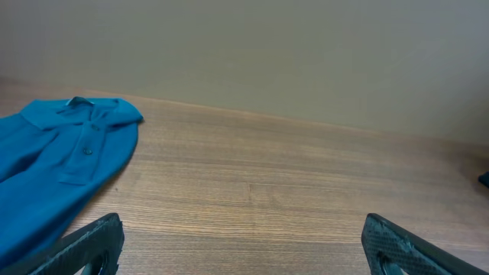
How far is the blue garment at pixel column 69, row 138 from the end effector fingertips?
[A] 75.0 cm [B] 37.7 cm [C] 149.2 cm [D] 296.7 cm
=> [B]
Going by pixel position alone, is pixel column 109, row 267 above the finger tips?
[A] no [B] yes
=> [A]
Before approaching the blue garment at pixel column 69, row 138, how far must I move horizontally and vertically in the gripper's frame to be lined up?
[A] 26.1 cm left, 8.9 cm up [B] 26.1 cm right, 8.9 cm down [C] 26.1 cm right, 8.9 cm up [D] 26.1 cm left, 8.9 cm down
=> [D]
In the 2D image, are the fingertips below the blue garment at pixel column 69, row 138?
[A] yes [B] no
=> [A]
